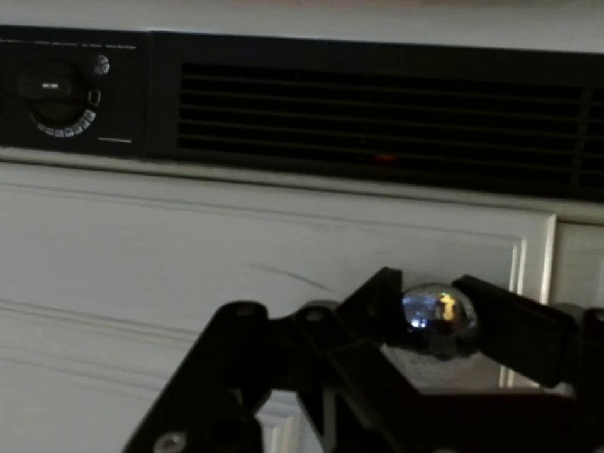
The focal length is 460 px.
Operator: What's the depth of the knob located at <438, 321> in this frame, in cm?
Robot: 14.7 centimeters
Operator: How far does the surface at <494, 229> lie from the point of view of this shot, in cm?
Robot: 17.4 centimeters
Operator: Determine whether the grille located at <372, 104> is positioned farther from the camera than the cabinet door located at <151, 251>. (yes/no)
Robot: no
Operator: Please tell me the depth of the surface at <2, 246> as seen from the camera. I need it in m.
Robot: 0.220 meters
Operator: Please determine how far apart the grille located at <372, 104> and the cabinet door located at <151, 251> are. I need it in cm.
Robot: 11.1 centimeters
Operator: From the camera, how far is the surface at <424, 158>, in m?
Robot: 0.169 meters
